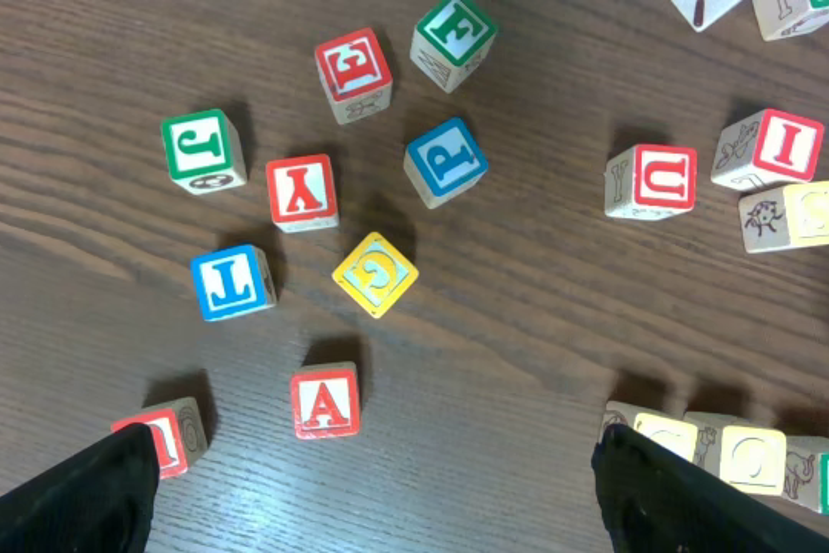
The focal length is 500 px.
Q1. Cutting away the image from the top down, is the cube @ (376, 274) gone before the block @ (445, 163)?
A1. No.

Q2. Tearing strips off a print of this image starting at its bottom, which of the cube @ (376, 274) or the block @ (445, 163) is torn away first?
A2. The cube.

